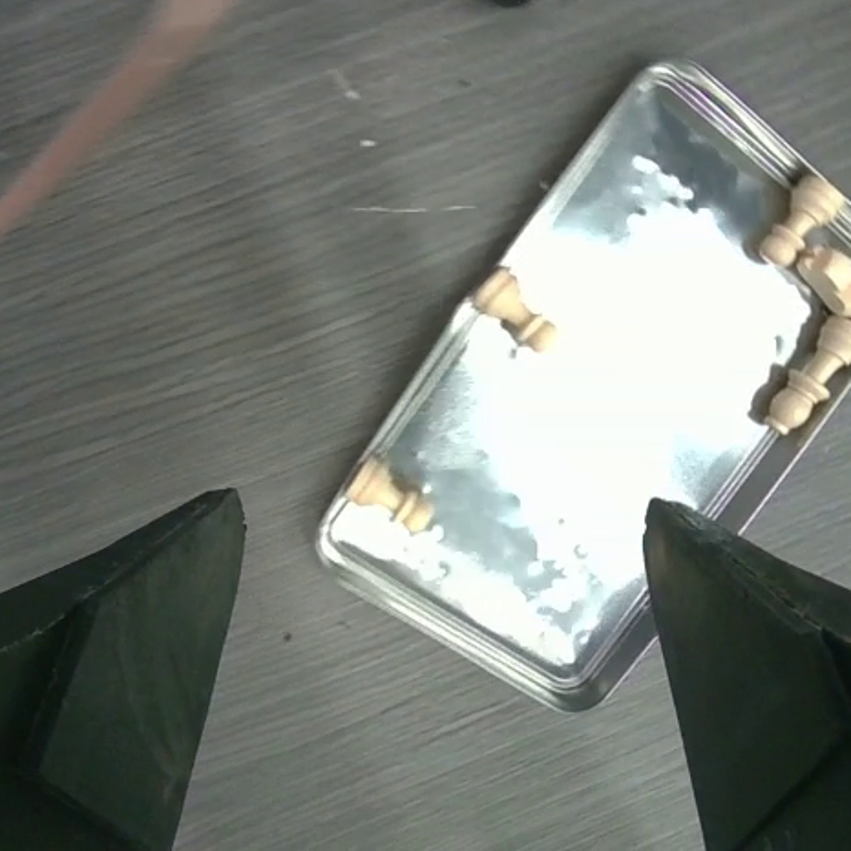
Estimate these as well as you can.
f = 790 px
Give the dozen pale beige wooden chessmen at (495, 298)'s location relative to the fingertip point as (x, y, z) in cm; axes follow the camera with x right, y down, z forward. (1.6, -5.3, 8.8)
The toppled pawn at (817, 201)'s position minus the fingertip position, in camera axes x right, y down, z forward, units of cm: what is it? (11.6, -8.4, 9.4)
